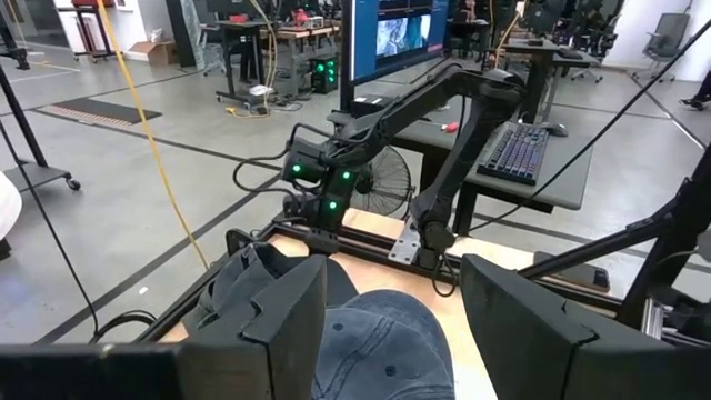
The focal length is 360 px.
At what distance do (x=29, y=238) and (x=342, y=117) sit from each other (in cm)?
215.4

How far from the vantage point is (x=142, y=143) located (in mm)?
3366

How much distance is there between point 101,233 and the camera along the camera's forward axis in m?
2.18

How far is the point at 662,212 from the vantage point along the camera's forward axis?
529mm

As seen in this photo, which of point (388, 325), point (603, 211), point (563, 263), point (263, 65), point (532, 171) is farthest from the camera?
point (263, 65)

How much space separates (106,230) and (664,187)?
4238 mm

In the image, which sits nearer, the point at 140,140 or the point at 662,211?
the point at 662,211

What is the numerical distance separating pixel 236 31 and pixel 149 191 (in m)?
2.54

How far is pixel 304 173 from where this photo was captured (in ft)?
1.94

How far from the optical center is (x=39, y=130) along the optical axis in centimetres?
350.7

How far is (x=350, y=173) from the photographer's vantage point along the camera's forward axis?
60.8cm

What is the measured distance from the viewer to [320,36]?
5.12 metres

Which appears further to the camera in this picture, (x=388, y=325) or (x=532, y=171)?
(x=532, y=171)

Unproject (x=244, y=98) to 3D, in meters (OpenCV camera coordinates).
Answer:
(-1.434, -1.332, 4.540)

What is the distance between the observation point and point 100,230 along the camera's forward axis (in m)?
2.20

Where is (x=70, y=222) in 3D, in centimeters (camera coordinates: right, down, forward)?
(-182.5, 12.2, 225.8)

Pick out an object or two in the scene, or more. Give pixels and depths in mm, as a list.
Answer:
- denim cap (382,345): 320 mm

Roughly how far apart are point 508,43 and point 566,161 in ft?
8.34
